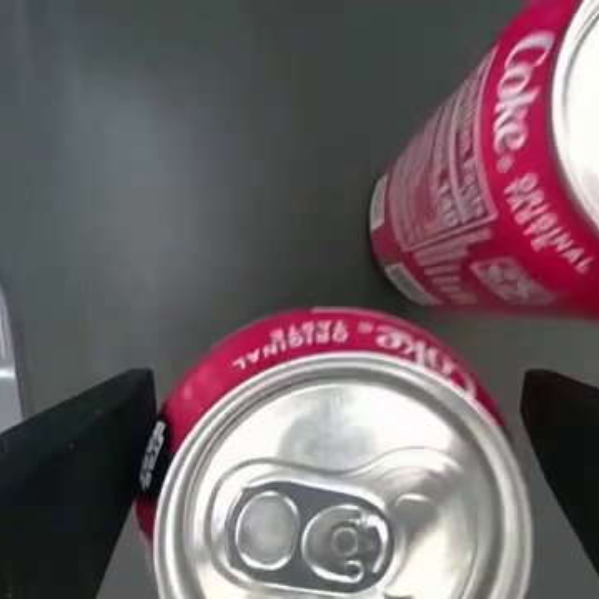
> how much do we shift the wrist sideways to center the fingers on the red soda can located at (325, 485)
Probably 0.6 cm to the left.
